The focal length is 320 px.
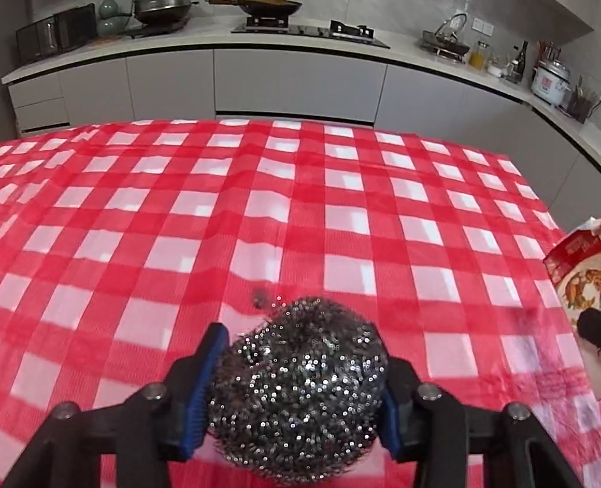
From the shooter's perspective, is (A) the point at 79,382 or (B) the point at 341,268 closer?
(A) the point at 79,382

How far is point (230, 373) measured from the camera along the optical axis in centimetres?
8.3

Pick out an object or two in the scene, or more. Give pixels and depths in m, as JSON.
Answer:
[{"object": "wok", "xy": [268, 4], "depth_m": 1.223}, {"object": "pale kitchen counter", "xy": [299, 41], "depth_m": 1.196}, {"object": "red-and-white checked tablecloth", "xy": [247, 219], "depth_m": 0.242}, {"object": "lidded pot", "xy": [161, 3], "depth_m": 1.169}]

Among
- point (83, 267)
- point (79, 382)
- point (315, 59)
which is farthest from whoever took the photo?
point (315, 59)

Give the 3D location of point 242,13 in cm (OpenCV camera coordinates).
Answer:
(-33.3, -139.3, 151.6)

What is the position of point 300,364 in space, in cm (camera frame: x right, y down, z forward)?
(0.0, 3.2, 8.0)

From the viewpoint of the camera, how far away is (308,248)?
0.230m

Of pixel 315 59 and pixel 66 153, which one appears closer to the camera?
pixel 66 153

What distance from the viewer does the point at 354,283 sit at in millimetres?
212

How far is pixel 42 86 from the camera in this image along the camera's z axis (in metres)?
1.155

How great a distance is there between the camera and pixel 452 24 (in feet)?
4.783

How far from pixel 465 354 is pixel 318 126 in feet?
1.013

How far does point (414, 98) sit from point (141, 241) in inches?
60.22

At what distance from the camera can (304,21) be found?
1506 millimetres

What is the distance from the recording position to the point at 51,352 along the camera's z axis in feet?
0.474

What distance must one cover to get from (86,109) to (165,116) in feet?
1.578

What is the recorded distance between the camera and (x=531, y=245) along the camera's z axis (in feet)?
0.874

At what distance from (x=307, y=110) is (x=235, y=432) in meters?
1.537
